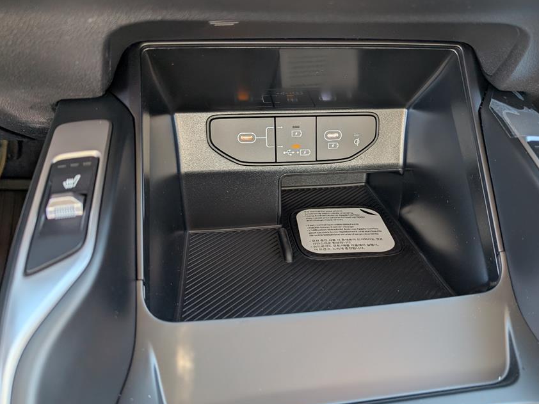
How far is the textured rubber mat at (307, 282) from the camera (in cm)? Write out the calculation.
Edge pixels: (179, 317), (451, 292)
True span ≈ 21.7 cm
Apparent span = sqrt((451 - 179)^2 + (317 - 292)^2) = 273 px
Focal length ≈ 450 px
Distance from the camera = focal length * true span / apparent span = 450 * 21.7 / 273 = 35.8 cm
